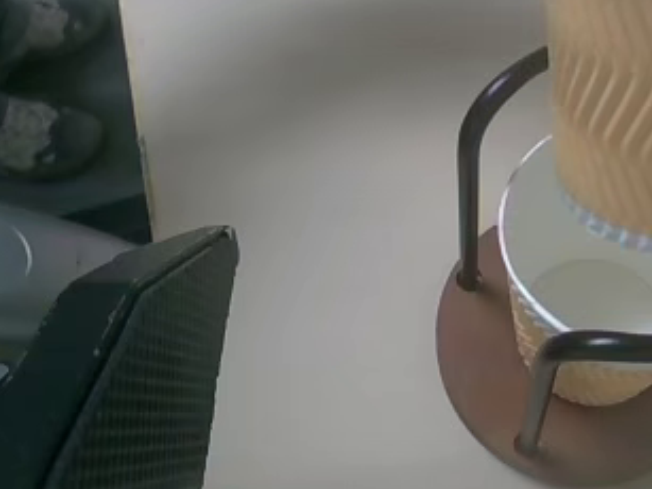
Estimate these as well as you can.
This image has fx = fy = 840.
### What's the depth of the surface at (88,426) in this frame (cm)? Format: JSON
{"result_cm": 6.6}

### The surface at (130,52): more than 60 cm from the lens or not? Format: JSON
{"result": false}

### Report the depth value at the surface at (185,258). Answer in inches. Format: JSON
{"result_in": 3.6}

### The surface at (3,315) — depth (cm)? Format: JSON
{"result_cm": 47.4}

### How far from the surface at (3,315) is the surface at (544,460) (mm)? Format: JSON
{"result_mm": 308}

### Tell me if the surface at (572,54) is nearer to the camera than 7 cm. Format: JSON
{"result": false}

